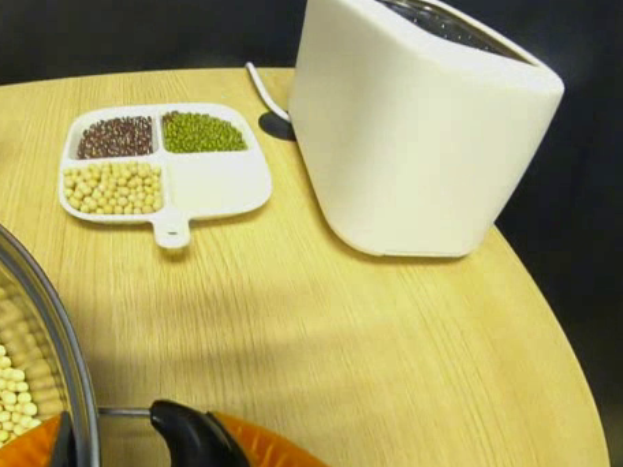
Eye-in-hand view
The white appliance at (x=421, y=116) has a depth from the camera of 10 inches.
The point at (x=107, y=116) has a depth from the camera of 15 inches.
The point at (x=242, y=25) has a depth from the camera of 22 inches.
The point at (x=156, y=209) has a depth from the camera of 12 inches.
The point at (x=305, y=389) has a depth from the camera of 10 inches.
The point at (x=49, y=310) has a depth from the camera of 5 inches.
